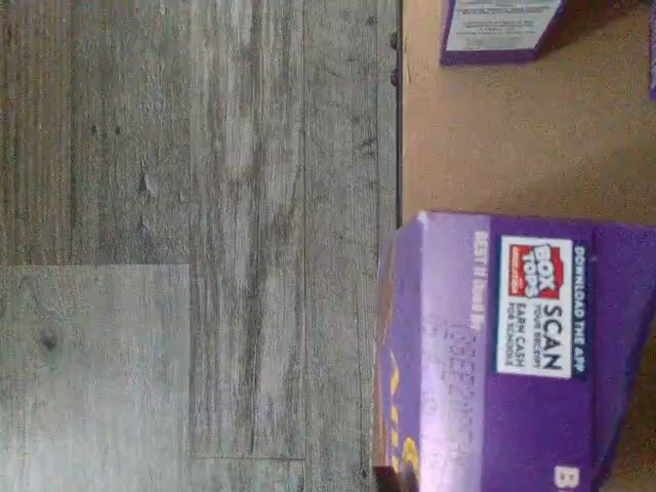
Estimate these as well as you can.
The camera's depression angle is 81°.
